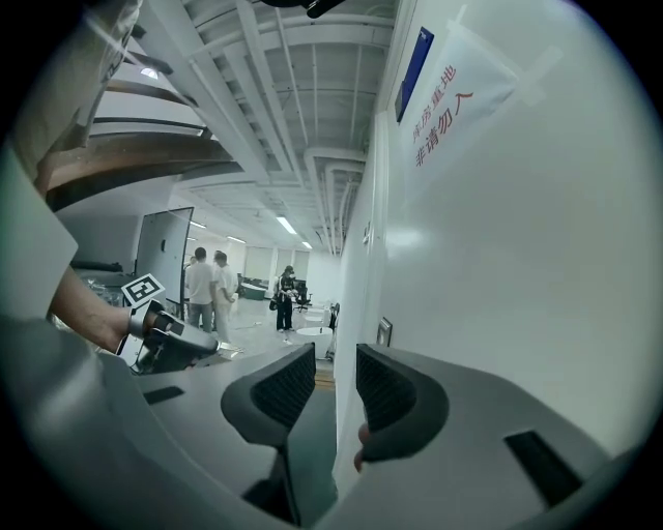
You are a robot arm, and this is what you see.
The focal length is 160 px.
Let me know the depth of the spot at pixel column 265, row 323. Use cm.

385.7 cm.

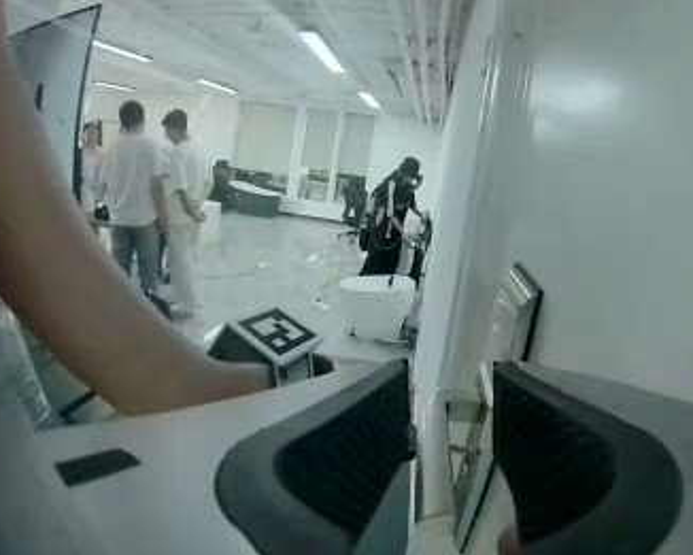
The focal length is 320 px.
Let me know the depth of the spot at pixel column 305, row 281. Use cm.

392.3 cm.

